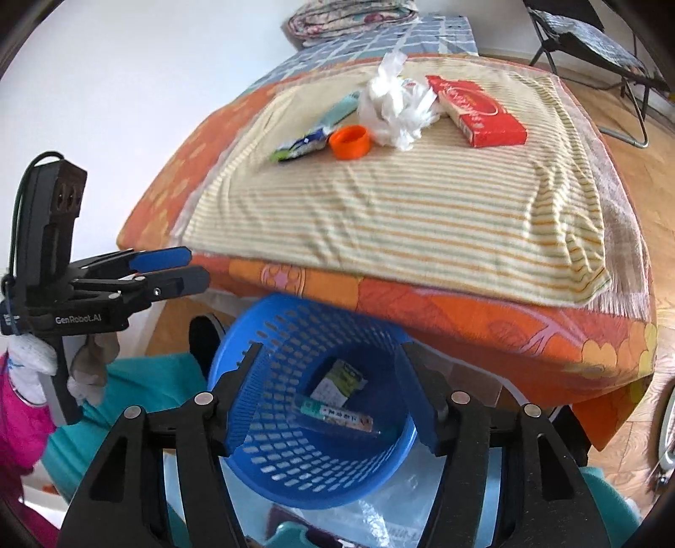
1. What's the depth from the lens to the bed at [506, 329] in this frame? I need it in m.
~0.155 meters
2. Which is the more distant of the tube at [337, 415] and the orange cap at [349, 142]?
The tube
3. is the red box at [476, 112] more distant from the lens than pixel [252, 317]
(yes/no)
No
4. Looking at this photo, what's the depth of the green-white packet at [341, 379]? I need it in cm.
~43.3 centimeters
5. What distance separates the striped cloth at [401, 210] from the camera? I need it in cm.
~22.3 centimeters
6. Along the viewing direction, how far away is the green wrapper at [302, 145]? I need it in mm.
~291 millimeters
